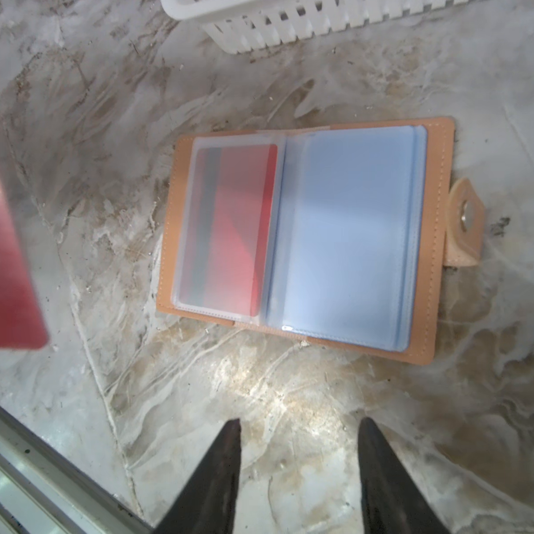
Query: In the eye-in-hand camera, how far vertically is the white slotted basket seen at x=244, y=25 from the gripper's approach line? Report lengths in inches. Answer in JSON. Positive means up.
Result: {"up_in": 4.9}
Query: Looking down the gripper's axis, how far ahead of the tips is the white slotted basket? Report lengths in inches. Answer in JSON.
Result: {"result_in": 5.2}
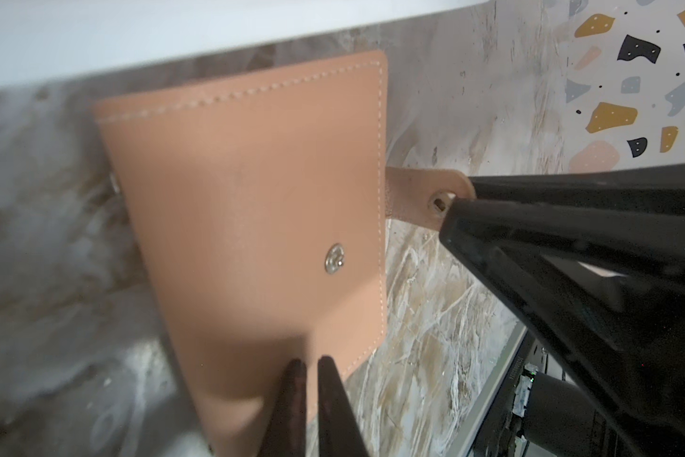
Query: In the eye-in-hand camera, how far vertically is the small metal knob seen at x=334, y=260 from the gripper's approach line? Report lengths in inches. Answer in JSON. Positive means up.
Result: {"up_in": 1.1}
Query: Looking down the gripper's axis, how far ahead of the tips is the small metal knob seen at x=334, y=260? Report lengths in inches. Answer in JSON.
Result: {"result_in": 0.6}
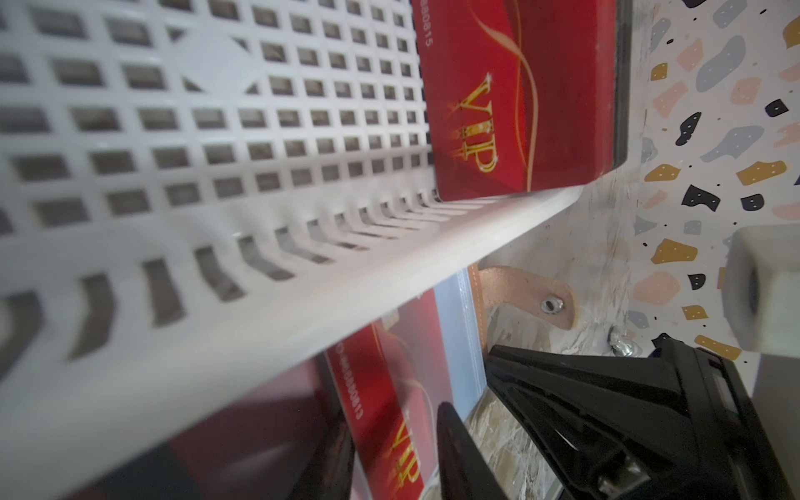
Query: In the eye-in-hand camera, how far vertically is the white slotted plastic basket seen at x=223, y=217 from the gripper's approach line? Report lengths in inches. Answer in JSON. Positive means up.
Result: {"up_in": 2.6}
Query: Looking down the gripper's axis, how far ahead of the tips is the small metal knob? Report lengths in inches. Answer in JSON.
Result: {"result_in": 1.8}
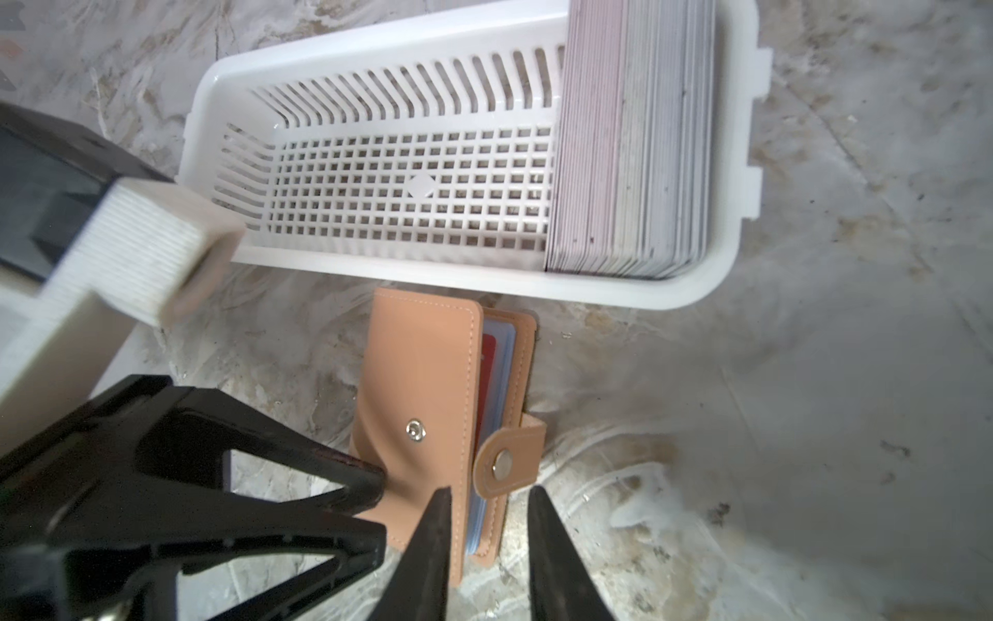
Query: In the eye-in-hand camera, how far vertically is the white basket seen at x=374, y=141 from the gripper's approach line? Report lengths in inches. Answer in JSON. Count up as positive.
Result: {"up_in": 3.1}
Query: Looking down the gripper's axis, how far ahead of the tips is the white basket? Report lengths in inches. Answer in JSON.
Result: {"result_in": 6.2}
